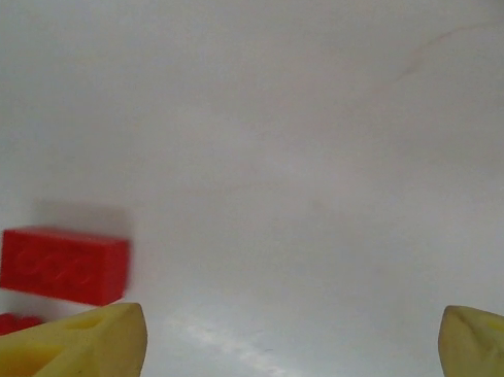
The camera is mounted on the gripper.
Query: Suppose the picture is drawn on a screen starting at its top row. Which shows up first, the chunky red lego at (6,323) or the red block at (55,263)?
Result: the red block
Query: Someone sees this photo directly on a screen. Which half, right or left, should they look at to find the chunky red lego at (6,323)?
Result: left
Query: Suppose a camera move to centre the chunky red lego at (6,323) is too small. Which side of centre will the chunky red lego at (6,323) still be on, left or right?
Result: left
